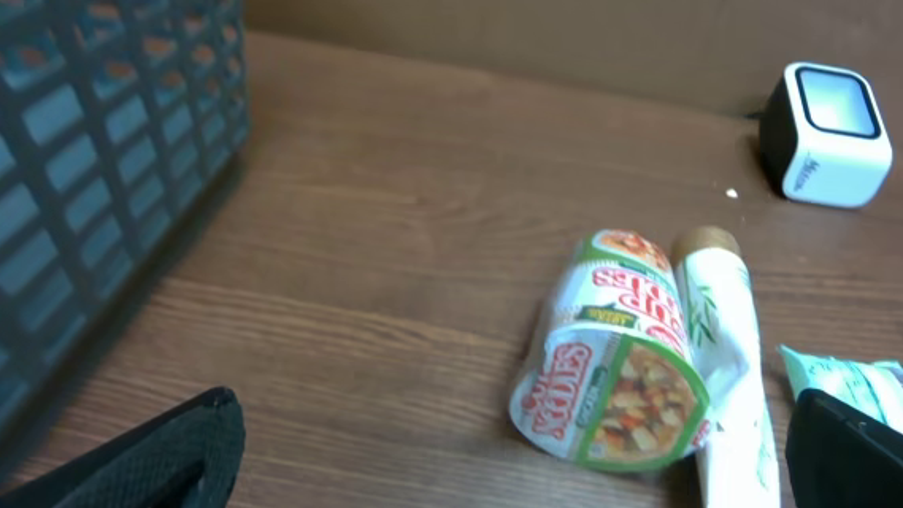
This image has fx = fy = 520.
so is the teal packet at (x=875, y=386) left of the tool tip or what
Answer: Nope.
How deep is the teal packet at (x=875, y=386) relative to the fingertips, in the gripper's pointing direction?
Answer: 14.7 centimeters.
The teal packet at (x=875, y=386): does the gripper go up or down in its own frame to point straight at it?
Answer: Down.
